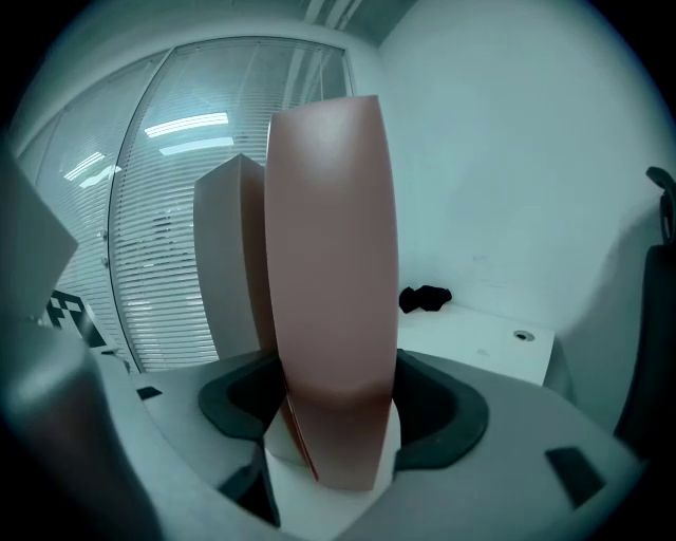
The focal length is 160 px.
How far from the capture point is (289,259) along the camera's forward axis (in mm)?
61

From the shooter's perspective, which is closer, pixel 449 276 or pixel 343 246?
pixel 343 246

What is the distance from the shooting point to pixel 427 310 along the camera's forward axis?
0.589 meters

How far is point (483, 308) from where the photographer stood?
480mm

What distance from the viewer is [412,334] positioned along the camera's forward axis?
1.427 ft

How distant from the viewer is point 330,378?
0.212ft

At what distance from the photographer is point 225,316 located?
96mm

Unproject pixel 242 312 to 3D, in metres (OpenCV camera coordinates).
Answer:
(-0.061, 0.026, 0.090)

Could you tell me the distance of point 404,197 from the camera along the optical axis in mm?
704

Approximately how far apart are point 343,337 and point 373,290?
0.023 meters

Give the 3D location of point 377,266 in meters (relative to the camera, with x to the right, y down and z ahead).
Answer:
(0.015, -0.002, 0.060)

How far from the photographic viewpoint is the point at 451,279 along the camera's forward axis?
605mm

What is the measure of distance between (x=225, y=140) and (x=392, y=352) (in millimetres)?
803

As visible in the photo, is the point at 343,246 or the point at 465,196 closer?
the point at 343,246

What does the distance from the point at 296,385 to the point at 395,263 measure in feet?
0.240

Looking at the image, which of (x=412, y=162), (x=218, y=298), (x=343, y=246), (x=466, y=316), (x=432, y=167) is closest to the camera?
(x=343, y=246)

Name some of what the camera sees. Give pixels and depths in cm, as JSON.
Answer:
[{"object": "salmon-pink flat cardboard box", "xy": [332, 265], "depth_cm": 5.9}]

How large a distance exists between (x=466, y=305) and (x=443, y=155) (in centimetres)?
64.2
